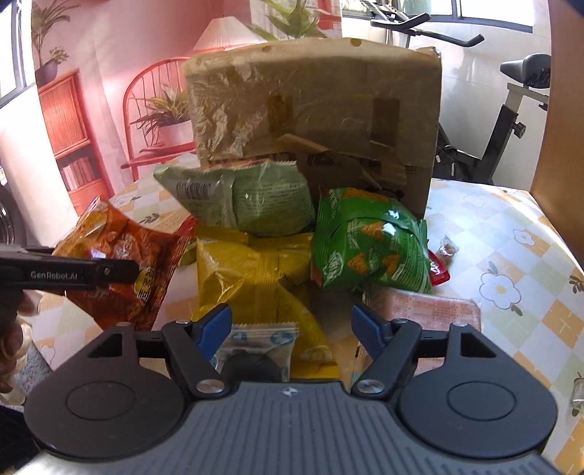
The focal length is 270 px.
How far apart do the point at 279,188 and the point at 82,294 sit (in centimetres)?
18.0

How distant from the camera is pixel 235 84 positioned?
10.50 inches

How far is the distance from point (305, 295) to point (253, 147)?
0.189 m

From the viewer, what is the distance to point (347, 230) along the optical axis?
0.223 metres

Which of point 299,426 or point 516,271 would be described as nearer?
point 299,426

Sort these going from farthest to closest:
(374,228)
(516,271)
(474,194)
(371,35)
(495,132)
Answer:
(371,35)
(495,132)
(474,194)
(516,271)
(374,228)

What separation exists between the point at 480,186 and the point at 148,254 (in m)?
0.569

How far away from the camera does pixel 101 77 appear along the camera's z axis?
2.192 feet

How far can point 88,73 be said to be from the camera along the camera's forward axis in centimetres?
63.4

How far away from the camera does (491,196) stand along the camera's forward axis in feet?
1.335

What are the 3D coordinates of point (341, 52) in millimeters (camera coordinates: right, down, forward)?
(51, -185, 217)

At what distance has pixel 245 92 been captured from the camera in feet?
0.886

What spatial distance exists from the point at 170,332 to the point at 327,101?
260 mm

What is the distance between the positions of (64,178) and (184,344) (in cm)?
116.1

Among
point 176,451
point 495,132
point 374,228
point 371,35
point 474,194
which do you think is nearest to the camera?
point 176,451

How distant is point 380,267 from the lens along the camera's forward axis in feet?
0.705

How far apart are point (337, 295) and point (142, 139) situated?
3.160 feet

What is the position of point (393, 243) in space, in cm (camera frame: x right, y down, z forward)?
(8.5, 0.2, 21.2)

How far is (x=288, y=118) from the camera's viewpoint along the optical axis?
278mm

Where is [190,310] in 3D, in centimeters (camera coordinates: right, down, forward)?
(-10.3, 7.2, 26.4)

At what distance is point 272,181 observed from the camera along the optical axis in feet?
0.678

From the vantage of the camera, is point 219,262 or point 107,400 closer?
point 107,400

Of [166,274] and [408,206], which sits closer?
[166,274]
